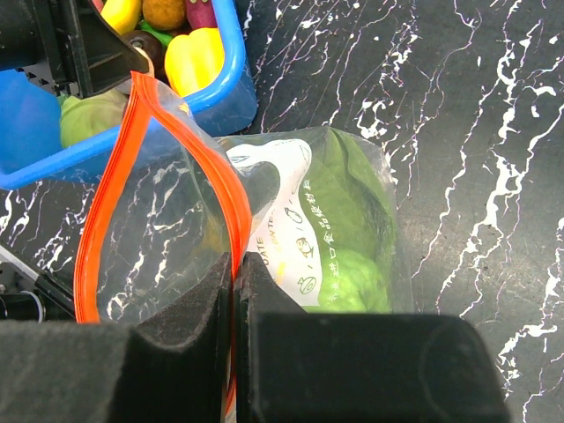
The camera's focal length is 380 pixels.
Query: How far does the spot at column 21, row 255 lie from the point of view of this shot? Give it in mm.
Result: 520 millimetres
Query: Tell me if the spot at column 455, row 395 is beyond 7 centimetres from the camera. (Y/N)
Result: N
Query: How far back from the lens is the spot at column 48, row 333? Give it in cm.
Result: 3.2 centimetres
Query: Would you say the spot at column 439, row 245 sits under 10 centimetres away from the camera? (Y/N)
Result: N
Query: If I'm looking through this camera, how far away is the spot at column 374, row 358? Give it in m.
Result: 0.032 metres
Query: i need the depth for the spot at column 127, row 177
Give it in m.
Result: 0.193 metres
